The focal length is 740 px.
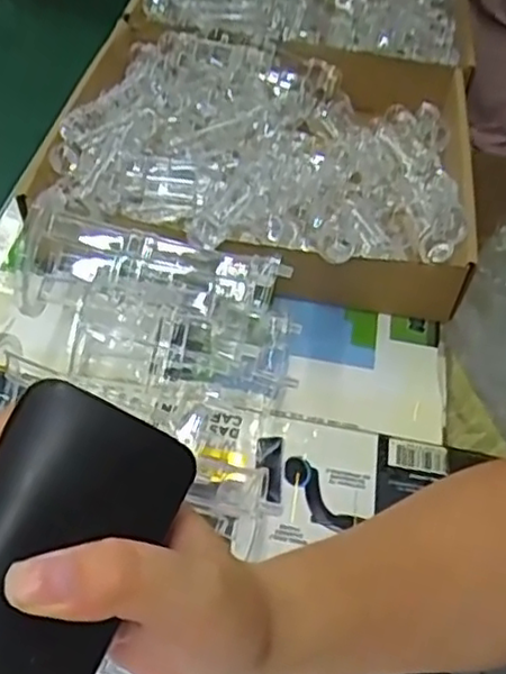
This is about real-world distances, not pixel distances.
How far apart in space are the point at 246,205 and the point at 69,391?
328 mm

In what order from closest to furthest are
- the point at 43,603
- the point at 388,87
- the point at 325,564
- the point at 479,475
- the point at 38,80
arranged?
1. the point at 43,603
2. the point at 325,564
3. the point at 479,475
4. the point at 388,87
5. the point at 38,80

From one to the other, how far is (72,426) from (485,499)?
0.237 meters

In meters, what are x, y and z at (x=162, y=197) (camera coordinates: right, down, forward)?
(-0.061, -0.095, 0.503)

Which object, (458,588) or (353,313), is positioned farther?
(353,313)

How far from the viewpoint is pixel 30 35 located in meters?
0.997

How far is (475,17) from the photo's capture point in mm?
855

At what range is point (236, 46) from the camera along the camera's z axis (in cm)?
64.9

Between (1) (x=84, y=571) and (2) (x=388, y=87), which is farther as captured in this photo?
(2) (x=388, y=87)

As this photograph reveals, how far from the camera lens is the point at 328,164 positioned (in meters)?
0.579

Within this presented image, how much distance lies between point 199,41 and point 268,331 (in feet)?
1.057

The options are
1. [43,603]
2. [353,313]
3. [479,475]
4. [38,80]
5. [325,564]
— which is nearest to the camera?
[43,603]

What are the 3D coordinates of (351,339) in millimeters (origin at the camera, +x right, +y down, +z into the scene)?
(68, 2, 507)

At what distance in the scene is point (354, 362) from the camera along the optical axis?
0.489 metres

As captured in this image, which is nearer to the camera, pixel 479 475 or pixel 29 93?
pixel 479 475

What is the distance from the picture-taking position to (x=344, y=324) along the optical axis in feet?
1.700

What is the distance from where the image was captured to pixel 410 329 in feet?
1.694

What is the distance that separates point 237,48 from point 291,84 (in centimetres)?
5.7

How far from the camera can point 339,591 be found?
0.920ft

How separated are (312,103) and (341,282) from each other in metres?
0.230

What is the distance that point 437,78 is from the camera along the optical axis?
653 millimetres

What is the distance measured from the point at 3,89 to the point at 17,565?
1.037 m

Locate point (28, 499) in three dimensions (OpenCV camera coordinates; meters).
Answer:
(-0.061, 0.044, 0.198)
